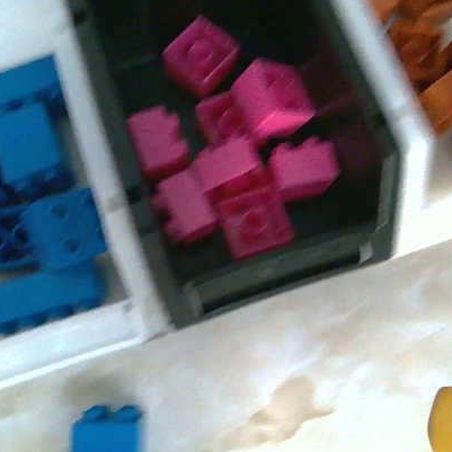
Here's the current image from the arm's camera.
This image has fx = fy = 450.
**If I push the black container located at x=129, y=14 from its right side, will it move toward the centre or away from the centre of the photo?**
away from the centre

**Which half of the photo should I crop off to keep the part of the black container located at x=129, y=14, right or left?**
right

